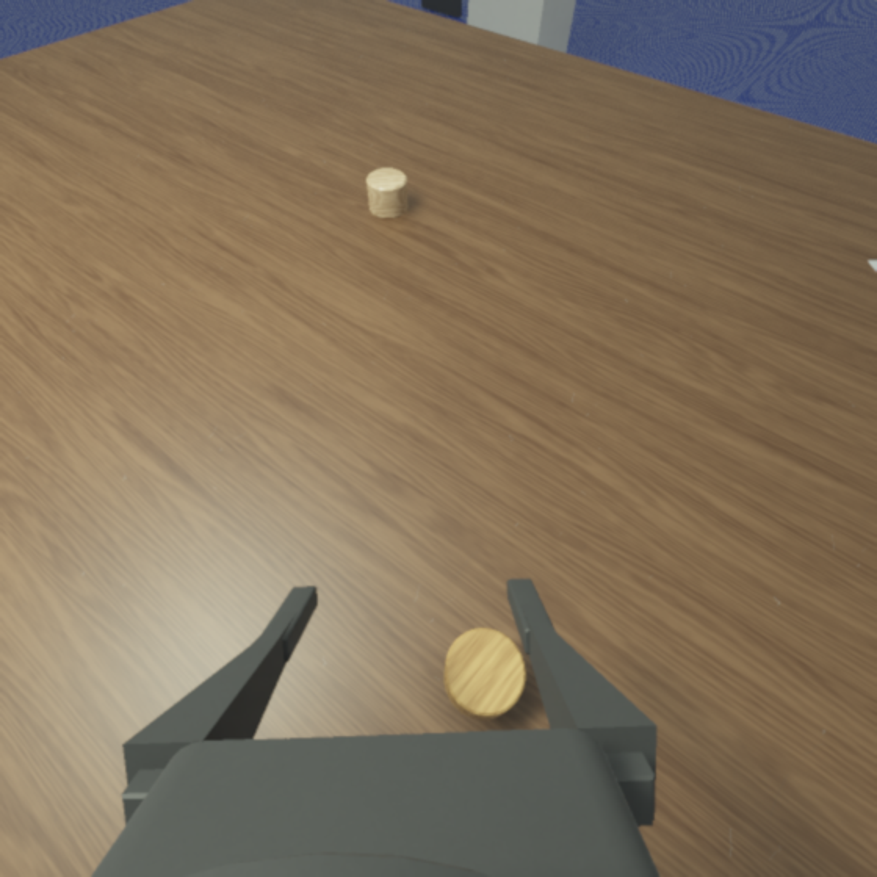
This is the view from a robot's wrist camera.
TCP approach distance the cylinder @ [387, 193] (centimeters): 28.0
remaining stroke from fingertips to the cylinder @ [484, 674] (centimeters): 4.0
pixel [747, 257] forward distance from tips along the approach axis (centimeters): 26.8
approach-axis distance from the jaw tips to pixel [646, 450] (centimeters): 14.2
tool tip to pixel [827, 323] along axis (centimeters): 21.7
